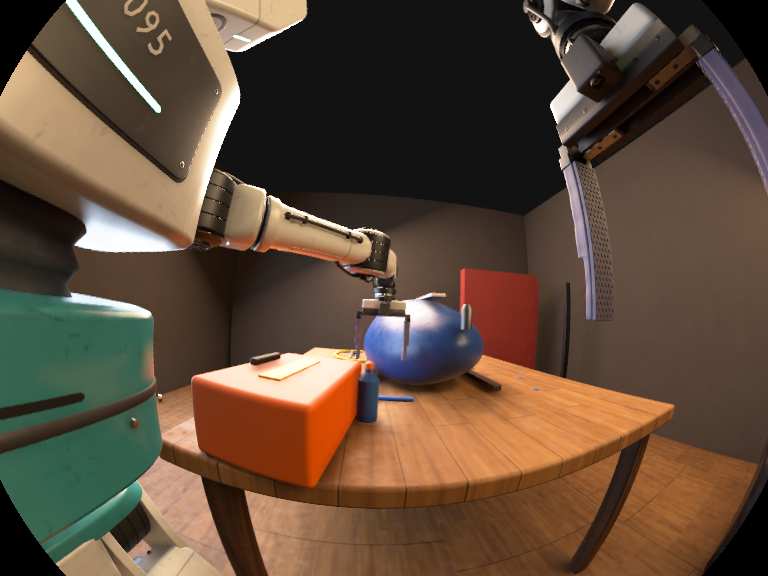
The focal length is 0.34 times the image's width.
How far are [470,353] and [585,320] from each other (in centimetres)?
251.7

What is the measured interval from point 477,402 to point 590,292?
0.71 meters

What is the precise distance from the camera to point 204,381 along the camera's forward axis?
1.013ft

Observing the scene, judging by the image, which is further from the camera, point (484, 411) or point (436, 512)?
point (436, 512)

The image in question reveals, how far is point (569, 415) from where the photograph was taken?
520mm

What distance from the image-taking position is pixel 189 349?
231.5 cm

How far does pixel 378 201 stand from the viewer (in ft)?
11.62

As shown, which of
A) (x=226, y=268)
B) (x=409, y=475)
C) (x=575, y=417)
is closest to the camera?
(x=409, y=475)

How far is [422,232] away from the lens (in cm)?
353.2

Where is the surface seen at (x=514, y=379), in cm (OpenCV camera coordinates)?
(58.5, 41.0, 101.0)

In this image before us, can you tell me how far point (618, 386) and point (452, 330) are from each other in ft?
7.81

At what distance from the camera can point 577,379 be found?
2266 mm

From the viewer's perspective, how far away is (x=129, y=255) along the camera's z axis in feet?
4.55

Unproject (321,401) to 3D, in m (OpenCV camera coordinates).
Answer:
(-0.087, 0.158, 0.330)

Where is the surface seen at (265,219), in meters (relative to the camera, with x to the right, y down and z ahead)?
(-0.152, -0.088, 0.301)

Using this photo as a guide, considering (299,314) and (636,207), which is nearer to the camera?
(636,207)

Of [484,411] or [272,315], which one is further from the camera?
[272,315]

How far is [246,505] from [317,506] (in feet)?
2.70

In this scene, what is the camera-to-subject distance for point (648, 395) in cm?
125.0

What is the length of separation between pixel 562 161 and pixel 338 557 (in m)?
1.27

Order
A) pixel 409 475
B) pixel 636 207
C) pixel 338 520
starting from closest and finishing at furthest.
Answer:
pixel 409 475 < pixel 338 520 < pixel 636 207

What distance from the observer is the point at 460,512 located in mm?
901

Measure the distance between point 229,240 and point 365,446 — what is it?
43.0 centimetres
